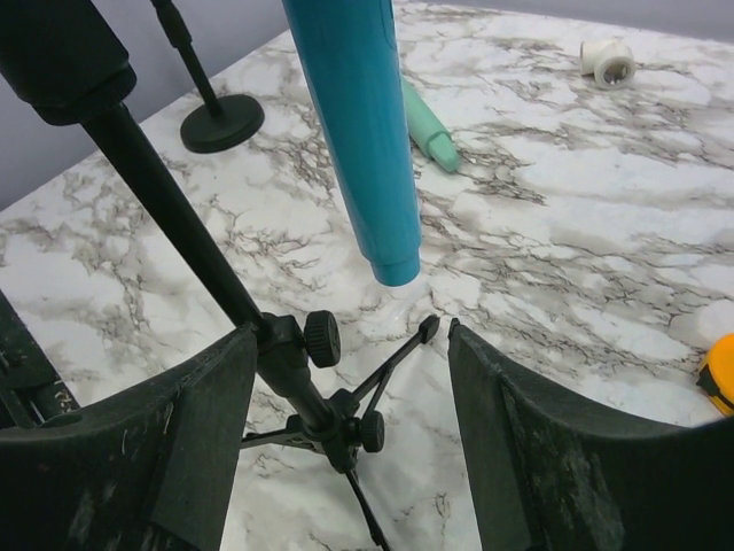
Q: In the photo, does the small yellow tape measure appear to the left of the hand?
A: nope
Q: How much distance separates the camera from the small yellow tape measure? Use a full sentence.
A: The estimated depth of the small yellow tape measure from the camera is 26.4 cm.
